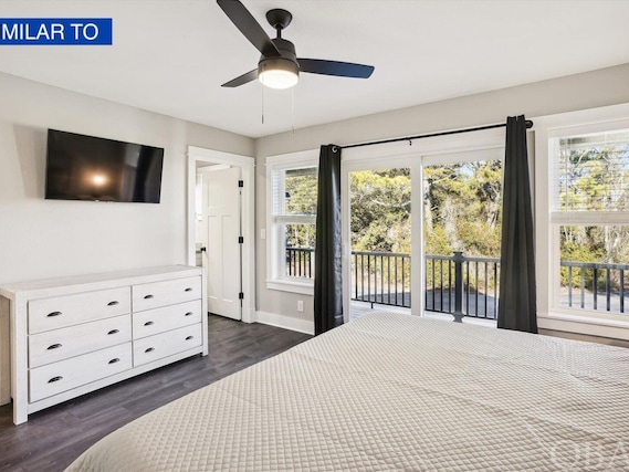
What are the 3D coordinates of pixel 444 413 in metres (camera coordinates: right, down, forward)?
(0.44, 0.60, 1.19)

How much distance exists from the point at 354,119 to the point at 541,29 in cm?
197

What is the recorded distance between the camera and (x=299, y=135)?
4281 millimetres

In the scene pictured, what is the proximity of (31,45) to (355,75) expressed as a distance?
6.67ft

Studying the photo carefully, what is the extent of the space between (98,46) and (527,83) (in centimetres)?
316

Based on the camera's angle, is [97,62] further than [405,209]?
No

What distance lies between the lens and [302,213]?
4402 millimetres

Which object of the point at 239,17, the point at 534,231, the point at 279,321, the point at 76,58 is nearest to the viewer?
the point at 239,17

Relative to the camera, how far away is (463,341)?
1.91m

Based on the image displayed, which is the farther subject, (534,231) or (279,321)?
(279,321)

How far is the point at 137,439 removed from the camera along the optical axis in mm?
1050

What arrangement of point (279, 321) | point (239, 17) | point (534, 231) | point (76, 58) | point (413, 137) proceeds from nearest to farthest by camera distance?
point (239, 17) → point (76, 58) → point (534, 231) → point (413, 137) → point (279, 321)

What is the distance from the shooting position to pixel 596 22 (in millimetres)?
2037

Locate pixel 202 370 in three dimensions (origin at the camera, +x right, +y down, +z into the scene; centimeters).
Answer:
(-102, 123, 323)

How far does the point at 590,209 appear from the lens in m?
2.73

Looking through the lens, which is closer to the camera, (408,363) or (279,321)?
(408,363)

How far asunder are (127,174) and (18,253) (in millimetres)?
1064

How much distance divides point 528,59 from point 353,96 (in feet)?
4.45

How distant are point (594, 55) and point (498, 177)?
3.46 feet

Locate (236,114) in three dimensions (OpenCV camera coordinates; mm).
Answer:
(-815, -1265, 3688)

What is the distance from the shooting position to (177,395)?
278cm

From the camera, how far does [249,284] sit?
15.3ft

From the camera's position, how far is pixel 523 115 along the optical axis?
2.85m
